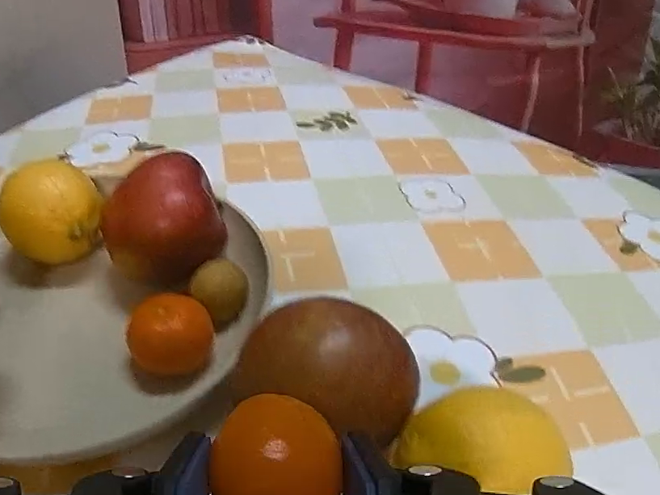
Which half of the photo could you skip when looking for the yellow lemon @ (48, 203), left or right? Answer: Right
Would a block dropped immediately to the image-right of the yellow lemon crowd the space between the yellow lemon and the red apple? Answer: Yes
Suppose the red apple and a cup placed at the exact middle of the image trade positions. Which way does the cup travel, left or right? Answer: Left
In standard image coordinates, is the x value of the small yellow fruit @ (219, 283) greater than half the image width? Answer: No
